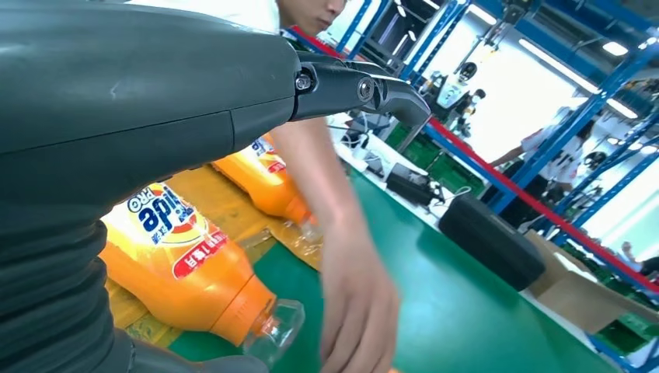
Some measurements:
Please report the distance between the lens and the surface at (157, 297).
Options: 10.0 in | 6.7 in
10.0 in
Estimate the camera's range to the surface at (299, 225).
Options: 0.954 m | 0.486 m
0.486 m
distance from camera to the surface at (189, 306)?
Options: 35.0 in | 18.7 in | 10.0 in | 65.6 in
10.0 in
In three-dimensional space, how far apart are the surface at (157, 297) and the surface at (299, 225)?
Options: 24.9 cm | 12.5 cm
24.9 cm
